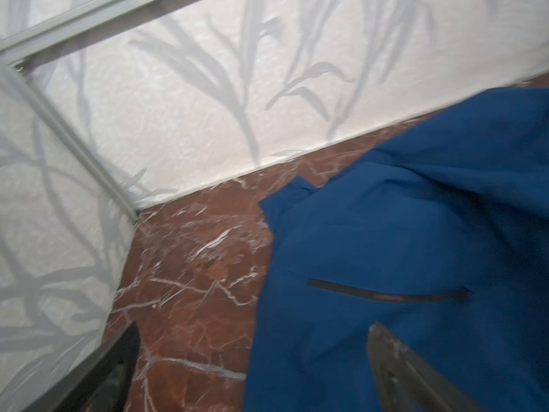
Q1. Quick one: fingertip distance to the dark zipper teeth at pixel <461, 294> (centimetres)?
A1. Looks like 30.9 centimetres.

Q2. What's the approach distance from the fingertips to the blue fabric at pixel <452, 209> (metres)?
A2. 0.225 metres along the approach axis.

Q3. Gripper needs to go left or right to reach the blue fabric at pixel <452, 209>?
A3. right

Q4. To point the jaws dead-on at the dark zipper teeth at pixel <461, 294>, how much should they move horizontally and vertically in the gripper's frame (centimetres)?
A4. The gripper should go 25.1 centimetres to the right and 12.0 centimetres down.

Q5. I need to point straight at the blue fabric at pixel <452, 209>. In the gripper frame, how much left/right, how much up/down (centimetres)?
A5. In gripper coordinates, pointing the fingers straight at the blue fabric at pixel <452, 209> calls for a shift of 29.2 centimetres to the right and 6.4 centimetres down.

